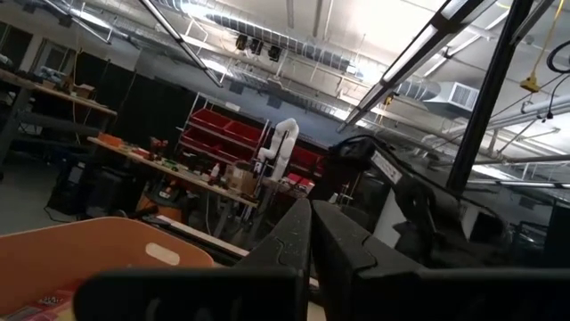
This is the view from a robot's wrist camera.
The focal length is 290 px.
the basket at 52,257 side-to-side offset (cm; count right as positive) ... -31.3
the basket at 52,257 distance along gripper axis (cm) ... 20.6
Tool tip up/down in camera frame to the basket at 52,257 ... down
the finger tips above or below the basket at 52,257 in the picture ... above
